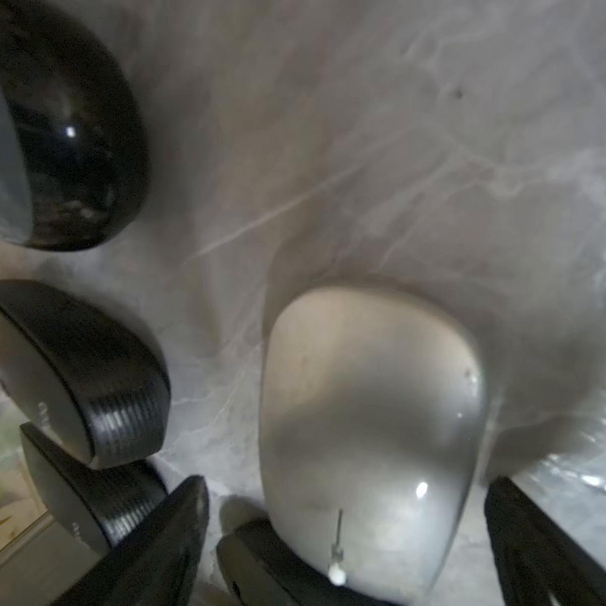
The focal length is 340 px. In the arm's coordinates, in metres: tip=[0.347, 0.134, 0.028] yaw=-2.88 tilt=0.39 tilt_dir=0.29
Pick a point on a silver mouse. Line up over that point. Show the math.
Silver mouse: at (365, 419)
Where the gripper would land: (346, 496)
Offset right in the picture ≈ 0.004 m
Offset up in the picture ≈ 0.027 m
Picture right, in the arm's axes = (cos(yaw), sin(yaw)) = (cos(-2.88), sin(-2.88)) = (-0.966, -0.259)
Picture up, in the arm's axes = (-sin(yaw), cos(yaw)) = (0.259, -0.966)
Move = offset right × picture right + offset up × picture up = 0.004 × (-0.966, -0.259) + 0.027 × (0.259, -0.966) = (0.003, -0.027) m
Goal = tip + move = (0.347, 0.134) + (0.003, -0.027) = (0.350, 0.107) m
Length of the move = √(0.003² + (-0.027)²) = 0.027 m
Lined up before moving (within 0.02 m)? 0.027 ≥ 0.02, so no
